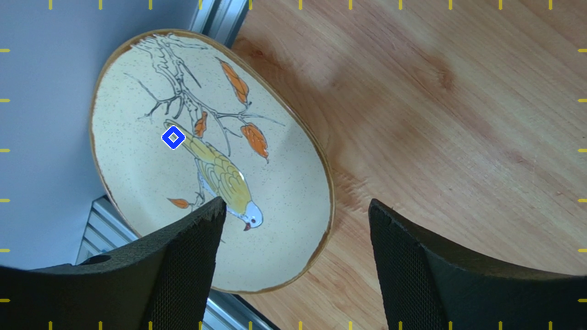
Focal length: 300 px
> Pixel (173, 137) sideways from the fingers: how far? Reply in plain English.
The off-center distance of pixel (173, 137) from the gripper centerline is 3.7 inches left.
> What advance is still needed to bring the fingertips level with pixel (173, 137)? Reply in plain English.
The forward offset of pixel (173, 137) from the gripper's fingertips along the approach axis is 3.1 inches.
